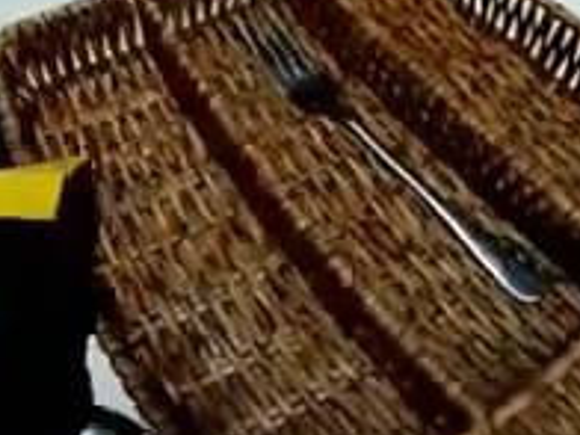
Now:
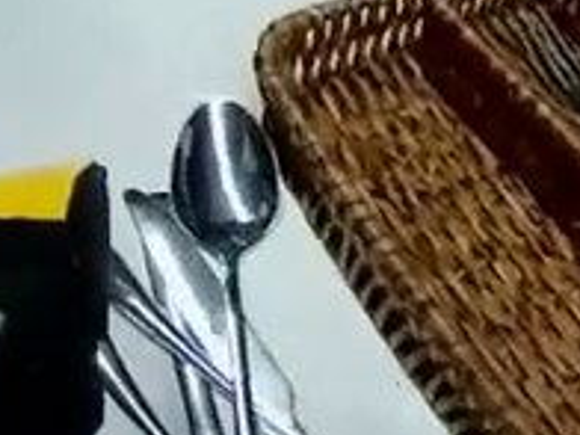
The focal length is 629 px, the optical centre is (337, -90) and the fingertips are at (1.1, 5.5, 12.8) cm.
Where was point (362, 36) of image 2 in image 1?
[95, 37]
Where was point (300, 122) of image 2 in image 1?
[38, 114]
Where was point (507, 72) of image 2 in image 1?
[191, 68]
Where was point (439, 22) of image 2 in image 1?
[151, 22]
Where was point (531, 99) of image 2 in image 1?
[208, 92]
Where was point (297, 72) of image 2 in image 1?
[32, 70]
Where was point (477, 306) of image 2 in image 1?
[167, 277]
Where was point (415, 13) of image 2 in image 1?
[138, 15]
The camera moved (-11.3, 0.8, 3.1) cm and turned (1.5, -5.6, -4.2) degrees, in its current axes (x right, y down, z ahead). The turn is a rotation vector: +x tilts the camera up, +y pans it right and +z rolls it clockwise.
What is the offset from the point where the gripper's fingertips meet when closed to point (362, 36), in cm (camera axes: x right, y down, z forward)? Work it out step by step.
Same point in image 1: (95, 37)
Lens distortion: too large to triangulate
Estimated depth ≈ 28.5 cm
Right of the camera = (x − centre x) × depth ÷ focal length = (362 − 337) × 28.5 ÷ 629 = 1.1 cm
Down from the camera = (y − centre y) × depth ÷ focal length = (36 − (-90)) × 28.5 ÷ 629 = 5.7 cm
From the fingertips = (right, down, depth) − fingertips = (1.1, 5.7, 28.5) − (1.1, 5.5, 12.8) = (0.0, 0.2, 15.7) cm
Between the fingers? no
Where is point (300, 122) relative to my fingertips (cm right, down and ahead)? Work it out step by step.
Same point in image 1: (38, 114)
Lens distortion: too large to triangulate
Estimated depth ≈ 21.6 cm
Right of the camera ≈ -1.3 cm
Down from the camera ≈ 7.6 cm
From the fingertips = (right, down, depth) − fingertips = (-1.3, 7.6, 21.6) − (1.1, 5.5, 12.8) = (-2.4, 2.1, 8.8) cm
Between the fingers? no
